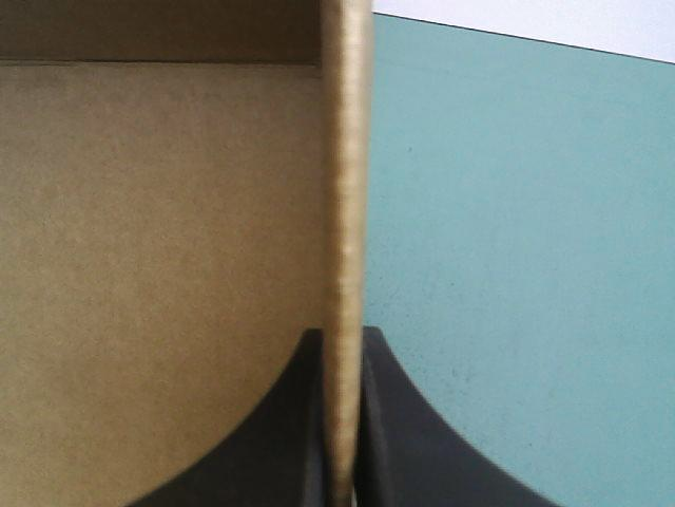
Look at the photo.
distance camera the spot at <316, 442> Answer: Roughly 75 mm from the viewpoint.
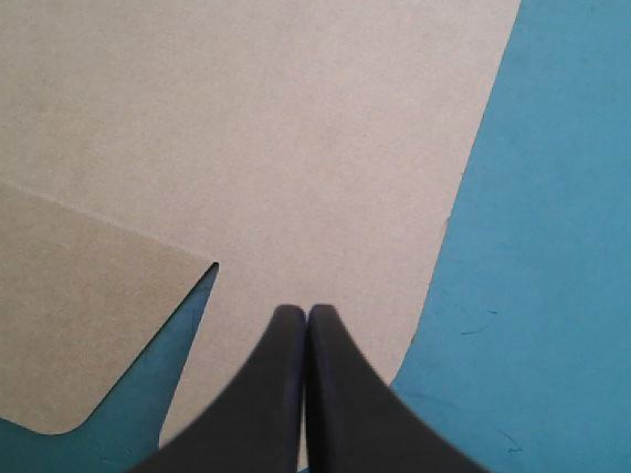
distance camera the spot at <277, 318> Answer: Roughly 111 mm from the viewpoint.
